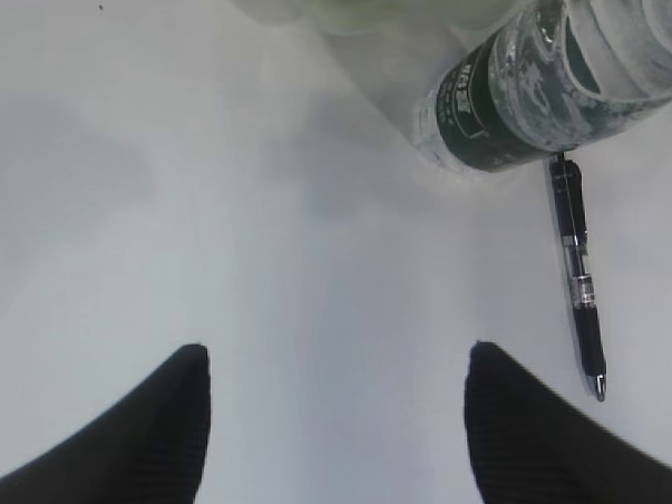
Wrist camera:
Operator: what is distance of the point at <74, 84> to the camera
Answer in centimetres. No need to be exact.
Robot: 26
Operator: Quick sanity check: the point at <184, 429> more than 7.8 cm out from the camera?
Robot: Yes.
Operator: Camera distance of the point at <94, 472>? Answer in centimetres. No need to be exact.
Robot: 7
Operator: In this picture, how far from the camera is the point at <104, 21>? Answer in centimetres. No need to be exact.
Robot: 27
Operator: Which lies at the greater depth: the point at <572, 397> or the point at <105, 134>?
Robot: point at <572, 397>
Operator: Could you estimate how far the point at <106, 291> is from the camera? Answer in centimetres. No need to be exact.
Robot: 26
Operator: The point at <106, 291> to the point at <104, 21>, how far? Answer in centimetres. No need to be exact.
Robot: 13
Operator: Length of the straight line joining the point at <94, 472> and the point at <74, 84>? Answer in centimetres. No need to be exact.
Robot: 24
